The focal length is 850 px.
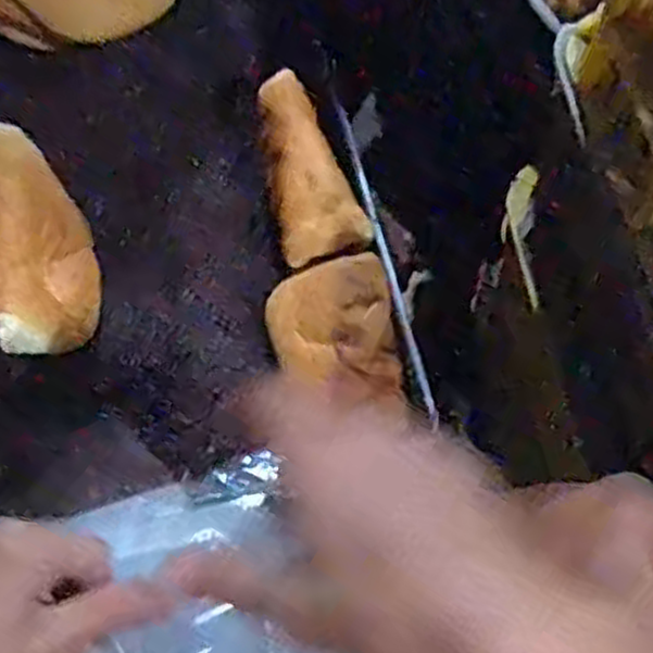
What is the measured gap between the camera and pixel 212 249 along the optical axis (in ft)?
2.06

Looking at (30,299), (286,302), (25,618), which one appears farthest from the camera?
(286,302)

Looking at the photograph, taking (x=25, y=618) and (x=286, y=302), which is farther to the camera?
(x=286, y=302)

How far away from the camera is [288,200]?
1.903ft

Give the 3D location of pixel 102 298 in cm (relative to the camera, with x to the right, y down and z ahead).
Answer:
(-15.1, -1.7, 56.8)

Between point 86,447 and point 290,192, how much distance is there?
8.68 inches

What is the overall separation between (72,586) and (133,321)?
10.03 inches

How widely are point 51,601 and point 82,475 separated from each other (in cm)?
23.3

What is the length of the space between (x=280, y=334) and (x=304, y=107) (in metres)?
0.15

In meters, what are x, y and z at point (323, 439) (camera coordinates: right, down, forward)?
(-0.003, 0.076, 0.557)

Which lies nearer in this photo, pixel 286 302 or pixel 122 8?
pixel 286 302

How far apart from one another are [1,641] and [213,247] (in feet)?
1.16

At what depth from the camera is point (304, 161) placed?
1.894 ft

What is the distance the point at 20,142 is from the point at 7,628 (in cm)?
31.5

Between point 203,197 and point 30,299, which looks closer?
point 30,299

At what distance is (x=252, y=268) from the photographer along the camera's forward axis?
2.088ft

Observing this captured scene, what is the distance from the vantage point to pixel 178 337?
0.60m

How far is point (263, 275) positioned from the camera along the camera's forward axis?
641 millimetres

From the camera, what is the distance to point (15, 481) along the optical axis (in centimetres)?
54.5

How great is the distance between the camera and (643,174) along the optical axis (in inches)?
17.42

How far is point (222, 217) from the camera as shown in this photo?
24.89 inches

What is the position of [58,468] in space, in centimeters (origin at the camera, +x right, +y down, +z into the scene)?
(-18.2, 9.7, 56.0)

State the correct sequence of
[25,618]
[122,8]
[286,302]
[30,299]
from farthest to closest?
[122,8] > [286,302] > [30,299] > [25,618]
